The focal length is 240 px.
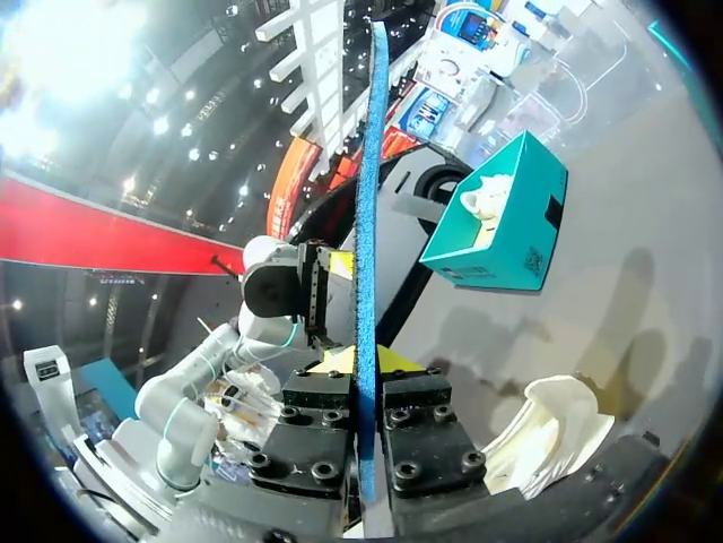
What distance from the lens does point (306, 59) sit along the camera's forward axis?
16.096ft

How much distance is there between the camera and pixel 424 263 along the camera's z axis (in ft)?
2.136

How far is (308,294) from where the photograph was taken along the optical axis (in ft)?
0.951

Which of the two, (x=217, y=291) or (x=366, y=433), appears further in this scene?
(x=217, y=291)

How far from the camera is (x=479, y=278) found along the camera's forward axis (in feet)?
1.590

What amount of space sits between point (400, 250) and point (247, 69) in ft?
18.702

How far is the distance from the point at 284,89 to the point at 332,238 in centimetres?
543.6

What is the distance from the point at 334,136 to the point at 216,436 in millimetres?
8058

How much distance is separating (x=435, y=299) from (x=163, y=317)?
7361mm

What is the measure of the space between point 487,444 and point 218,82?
6.474m

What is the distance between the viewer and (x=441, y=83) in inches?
220.60

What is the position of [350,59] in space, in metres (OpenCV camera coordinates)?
(-0.452, -6.775, 5.951)

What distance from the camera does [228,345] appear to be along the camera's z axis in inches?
20.15

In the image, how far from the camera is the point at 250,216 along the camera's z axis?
264.70 inches

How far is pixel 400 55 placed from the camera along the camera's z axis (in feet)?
20.630

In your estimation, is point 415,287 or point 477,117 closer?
point 415,287

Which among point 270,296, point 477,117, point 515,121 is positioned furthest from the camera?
point 477,117

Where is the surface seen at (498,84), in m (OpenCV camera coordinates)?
(3.434, -4.506, 4.141)

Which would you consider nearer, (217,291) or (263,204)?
(217,291)

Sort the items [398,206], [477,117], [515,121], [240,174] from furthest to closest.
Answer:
[240,174], [477,117], [515,121], [398,206]

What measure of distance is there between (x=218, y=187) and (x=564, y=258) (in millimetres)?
6762

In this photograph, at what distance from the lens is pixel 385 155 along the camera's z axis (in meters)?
6.956

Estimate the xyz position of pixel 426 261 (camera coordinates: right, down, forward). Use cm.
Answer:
(16.8, 0.2, 63.2)
